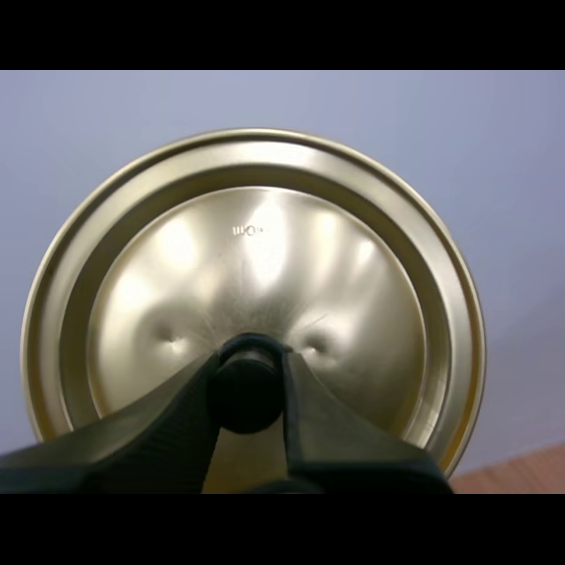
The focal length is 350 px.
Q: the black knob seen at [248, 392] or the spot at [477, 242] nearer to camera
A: the black knob seen at [248, 392]
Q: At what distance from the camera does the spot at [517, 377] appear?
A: 37.3 centimetres
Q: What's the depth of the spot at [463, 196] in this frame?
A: 24.9 centimetres
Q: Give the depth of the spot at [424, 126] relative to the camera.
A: 22.9 centimetres
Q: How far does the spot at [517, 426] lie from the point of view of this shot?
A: 42.4 centimetres
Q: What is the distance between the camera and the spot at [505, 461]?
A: 44.8 centimetres
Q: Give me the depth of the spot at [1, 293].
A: 24.3 centimetres
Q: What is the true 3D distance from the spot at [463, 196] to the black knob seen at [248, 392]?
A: 22.1 centimetres
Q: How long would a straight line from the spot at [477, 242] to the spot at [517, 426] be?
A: 29.4 centimetres
